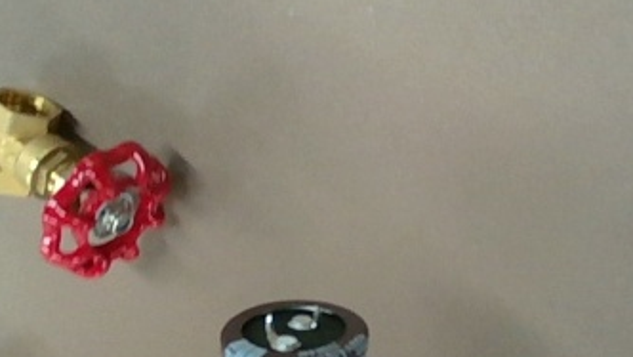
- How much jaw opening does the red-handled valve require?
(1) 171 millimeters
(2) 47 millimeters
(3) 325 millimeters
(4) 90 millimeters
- (2) 47 millimeters
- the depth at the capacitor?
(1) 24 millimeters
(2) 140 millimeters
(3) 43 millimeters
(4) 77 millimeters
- (2) 140 millimeters
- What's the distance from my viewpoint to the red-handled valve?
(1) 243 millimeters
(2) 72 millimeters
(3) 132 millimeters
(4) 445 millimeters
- (1) 243 millimeters
